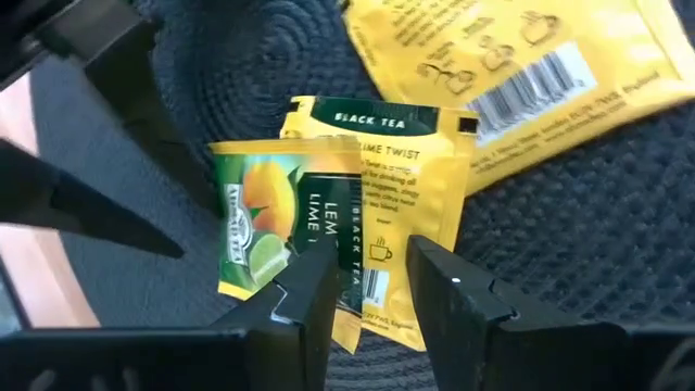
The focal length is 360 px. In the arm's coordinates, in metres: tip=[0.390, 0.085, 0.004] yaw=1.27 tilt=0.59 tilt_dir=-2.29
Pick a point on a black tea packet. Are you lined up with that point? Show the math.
Black tea packet: at (391, 186)
Spot straight below the gripper: (384, 253)
Error right in the image: about 0.002 m
Error up in the image: about 0.021 m
Image right, in the arm's axes = (cos(yaw), sin(yaw)) = (cos(1.27), sin(1.27)) = (0.296, 0.955)
Image up, in the arm's axes = (-sin(yaw), cos(yaw)) = (-0.955, 0.296)
Move = error right * image right + error up * image up = 0.002 * (0.296, 0.955) + 0.021 * (-0.955, 0.296) = (-0.019, 0.008) m
New position = tip + move = (0.390, 0.085) + (-0.019, 0.008) = (0.371, 0.093) m
Distance to move = sqrt((-0.019)^2 + 0.008^2) = 0.021 m
Lined up (within 0.02 m)? 0.021 >= 0.02, so no
